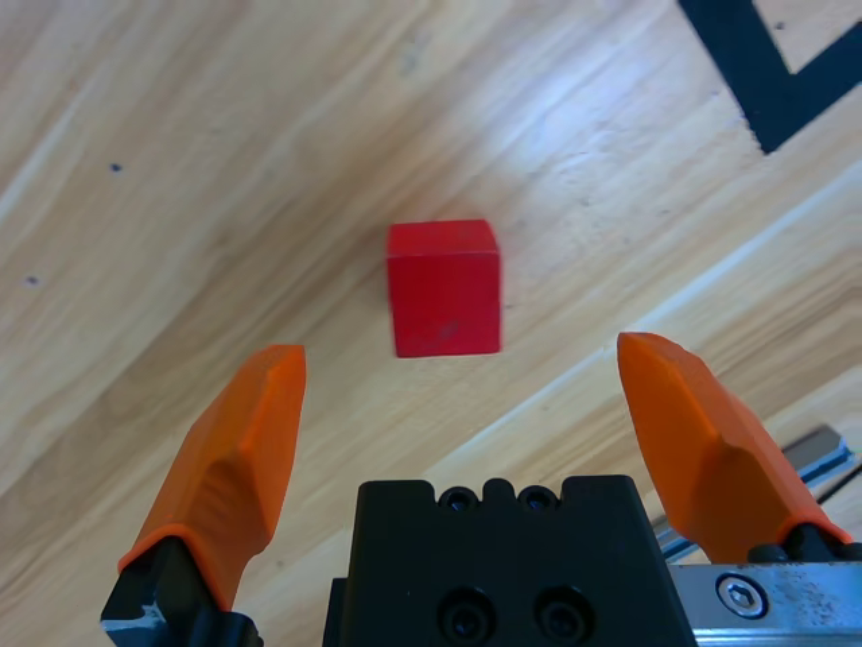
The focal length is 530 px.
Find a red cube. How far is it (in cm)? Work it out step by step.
Pixel: (445, 287)
Edge pixels: (388, 290), (501, 286)
Apparent size = √((501 - 388)² + (290 - 286)²) = 113 px
Physical size ≈ 3.9 cm
Depth = focal length × physical size / apparent size = 530 × 3.9 / 113 = 18.3 cm
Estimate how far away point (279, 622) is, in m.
0.328
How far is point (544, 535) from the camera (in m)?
0.072
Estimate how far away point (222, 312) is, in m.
0.232
